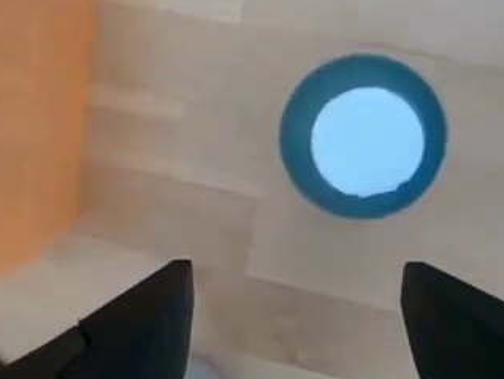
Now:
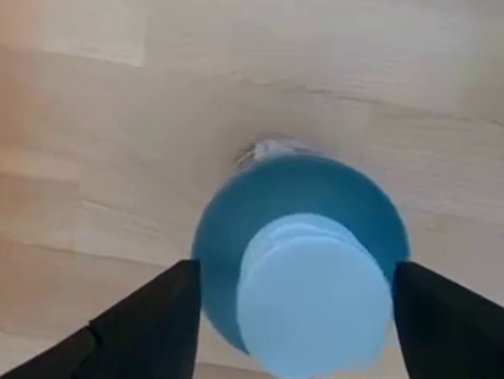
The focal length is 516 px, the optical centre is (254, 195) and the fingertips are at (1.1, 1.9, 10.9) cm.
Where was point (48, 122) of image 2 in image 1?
[160, 69]
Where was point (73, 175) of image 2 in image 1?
[178, 114]
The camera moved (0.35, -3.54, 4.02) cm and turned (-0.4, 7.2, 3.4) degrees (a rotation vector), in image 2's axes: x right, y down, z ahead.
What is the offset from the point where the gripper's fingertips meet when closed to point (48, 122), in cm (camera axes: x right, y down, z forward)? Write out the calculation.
Match in image 1: (160, 69)
Lens distortion: small
Corrected for the turn = (160, 69) rotated by (0.4, -7.2, -3.4) degrees = (83, 69)
Disparity in y = 69 - 122 = -53 px
Pixels from centre = 69 - 195 = -126 px
Depth = (focal length * move down - pixels from centre * move ahead) / disparity = (516 * (-3.54) - (-126) * 4.02) / (-53) = (-1826.64 - (-506.52)) / (-53) = -1320.12 / (-53) = 24.9 cm
Right of the camera = (x - centre x) * depth / focal length = (48 - 254) * 24.9 / 516 = -9.9 cm
Down from the camera = (y - centre y) * depth / focal length = (122 - 195) * 24.9 / 516 = -3.5 cm
Offset = (right, down, depth) - fingertips = (-9.9, -3.5, 24.9) - (1.1, 1.9, 10.9) = (-11.0, -5.4, 14.0) cm
Would closing now pinch that exact spot? no
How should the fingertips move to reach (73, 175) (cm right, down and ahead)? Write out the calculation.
Match in image 1: (178, 114)
Lens distortion: small
Corrected for the turn = (178, 114) rotated by (0.4, -7.2, -3.4) degrees = (105, 115)
Disparity in y = 115 - 175 = -60 px
Pixels from centre = 115 - 195 = -80 px
Depth = (focal length * move down - pixels from centre * move ahead) / disparity = (516 * (-3.54) - (-80) * 4.02) / (-60) = (-1826.64 - (-321.6)) / (-60) = -1505.04 / (-60) = 25.1 cm
Right of the camera = (x - centre x) * depth / focal length = (73 - 254) * 25.1 / 516 = -8.8 cm
Down from the camera = (y - centre y) * depth / focal length = (175 - 195) * 25.1 / 516 = -1.0 cm
Offset = (right, down, depth) - fingertips = (-8.8, -1.0, 25.1) - (1.1, 1.9, 10.9) = (-9.9, -2.9, 14.2) cm
Would closing now pinch that exact spot? no
